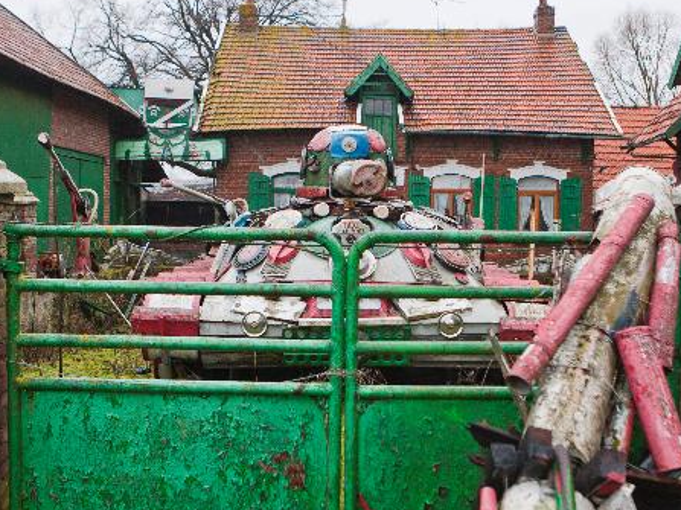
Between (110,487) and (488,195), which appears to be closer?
(110,487)

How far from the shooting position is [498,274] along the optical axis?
6698 millimetres

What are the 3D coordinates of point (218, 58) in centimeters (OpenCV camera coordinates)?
(-311, -502, 1965)

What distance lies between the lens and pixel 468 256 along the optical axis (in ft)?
20.7

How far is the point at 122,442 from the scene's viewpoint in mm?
3313

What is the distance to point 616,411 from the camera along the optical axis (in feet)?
9.14

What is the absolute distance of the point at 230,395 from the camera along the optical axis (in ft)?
10.7

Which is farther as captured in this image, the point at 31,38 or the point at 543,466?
the point at 31,38

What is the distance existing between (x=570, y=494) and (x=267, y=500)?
1498mm

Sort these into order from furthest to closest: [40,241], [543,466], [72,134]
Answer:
[72,134] > [40,241] > [543,466]

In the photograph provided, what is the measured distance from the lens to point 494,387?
128 inches

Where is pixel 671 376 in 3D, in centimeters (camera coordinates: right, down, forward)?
(139, 51, 328)

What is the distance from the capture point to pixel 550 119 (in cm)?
1800

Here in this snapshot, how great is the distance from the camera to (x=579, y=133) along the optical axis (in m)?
17.7

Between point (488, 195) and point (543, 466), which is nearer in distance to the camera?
point (543, 466)

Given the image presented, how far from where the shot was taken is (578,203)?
18.0 m

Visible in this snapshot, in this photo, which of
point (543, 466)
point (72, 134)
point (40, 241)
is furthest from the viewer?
point (72, 134)

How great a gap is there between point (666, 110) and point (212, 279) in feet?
38.3

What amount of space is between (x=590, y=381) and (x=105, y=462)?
6.65ft

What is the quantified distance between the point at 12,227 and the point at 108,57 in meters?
37.4

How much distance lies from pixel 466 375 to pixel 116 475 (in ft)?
7.55

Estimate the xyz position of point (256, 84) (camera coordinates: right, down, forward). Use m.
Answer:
(-2.06, -4.19, 18.91)

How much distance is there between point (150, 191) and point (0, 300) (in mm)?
21126
